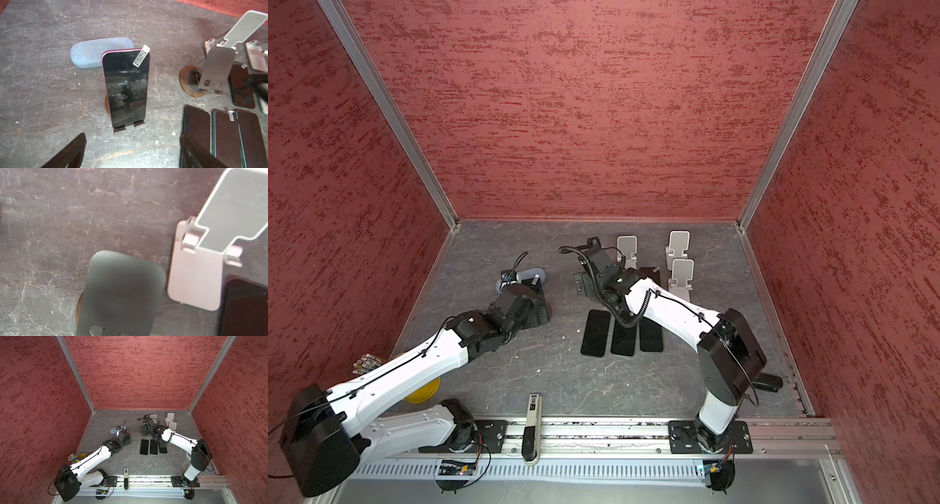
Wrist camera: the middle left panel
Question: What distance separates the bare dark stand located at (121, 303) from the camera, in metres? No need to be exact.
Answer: Roughly 0.18 m

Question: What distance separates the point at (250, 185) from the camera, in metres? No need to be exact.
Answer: Roughly 0.21 m

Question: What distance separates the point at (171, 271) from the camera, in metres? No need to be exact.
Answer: Roughly 0.28 m

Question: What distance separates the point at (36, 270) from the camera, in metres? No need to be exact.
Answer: Roughly 0.25 m

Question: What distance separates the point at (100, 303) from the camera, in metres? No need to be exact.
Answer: Roughly 0.18 m

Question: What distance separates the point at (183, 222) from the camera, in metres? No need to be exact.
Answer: Roughly 0.31 m

